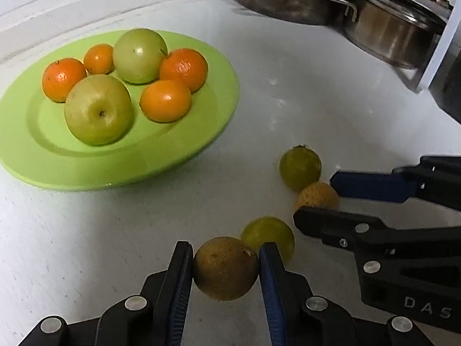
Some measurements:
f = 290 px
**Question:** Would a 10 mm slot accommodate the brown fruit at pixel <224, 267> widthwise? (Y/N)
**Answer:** N.

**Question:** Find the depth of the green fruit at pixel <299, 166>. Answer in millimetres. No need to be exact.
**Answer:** ~179 mm.

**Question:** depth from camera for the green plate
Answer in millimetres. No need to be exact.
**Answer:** ~181 mm.

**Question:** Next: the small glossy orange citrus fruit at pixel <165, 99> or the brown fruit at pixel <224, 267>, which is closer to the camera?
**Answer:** The brown fruit.

